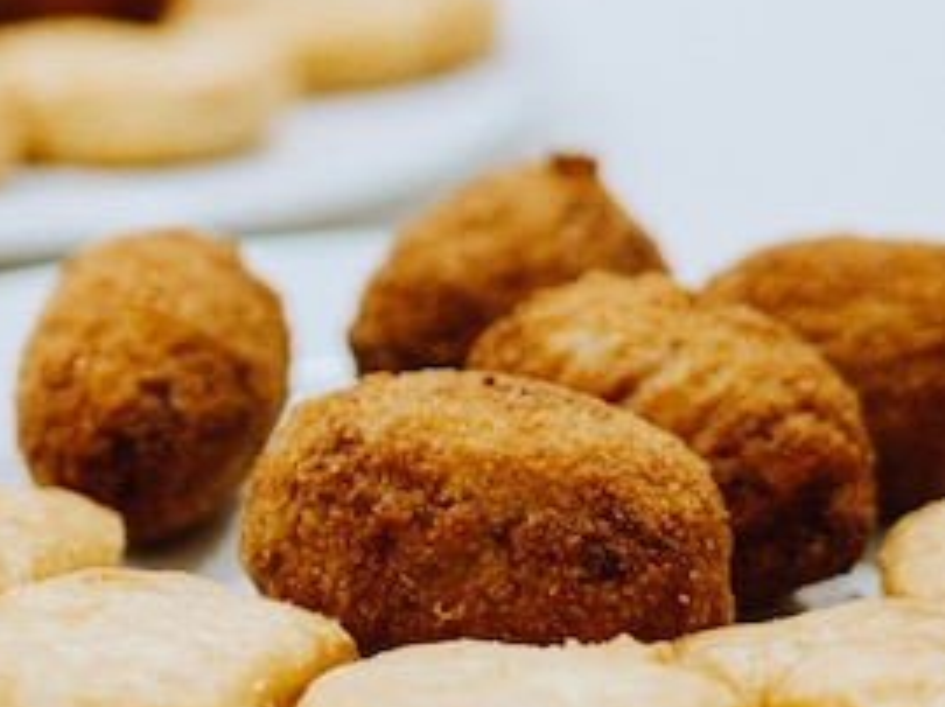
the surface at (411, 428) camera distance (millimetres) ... 599
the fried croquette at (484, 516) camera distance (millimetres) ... 589
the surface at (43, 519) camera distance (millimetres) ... 621
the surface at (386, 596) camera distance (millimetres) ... 591
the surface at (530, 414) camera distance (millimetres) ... 604
